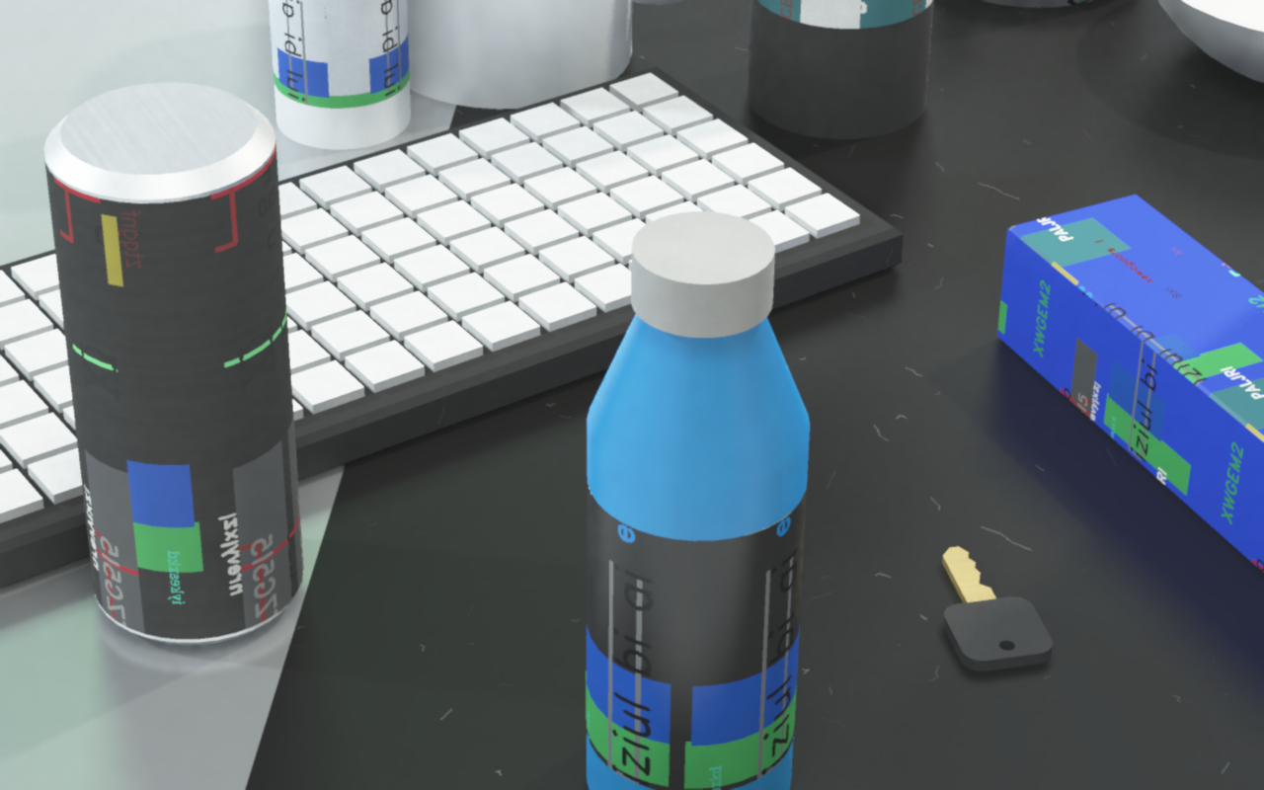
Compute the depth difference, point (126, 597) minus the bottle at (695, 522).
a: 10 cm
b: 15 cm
a
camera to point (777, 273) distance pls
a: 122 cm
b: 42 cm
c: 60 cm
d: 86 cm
d
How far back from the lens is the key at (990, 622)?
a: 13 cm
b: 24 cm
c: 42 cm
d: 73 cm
d
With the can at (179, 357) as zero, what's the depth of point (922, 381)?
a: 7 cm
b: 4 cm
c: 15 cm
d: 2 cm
c
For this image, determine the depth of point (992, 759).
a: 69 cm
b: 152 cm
a
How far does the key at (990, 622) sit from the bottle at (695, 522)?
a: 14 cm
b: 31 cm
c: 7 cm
a
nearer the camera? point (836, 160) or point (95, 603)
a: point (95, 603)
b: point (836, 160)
a
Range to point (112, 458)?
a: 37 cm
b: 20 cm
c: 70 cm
c
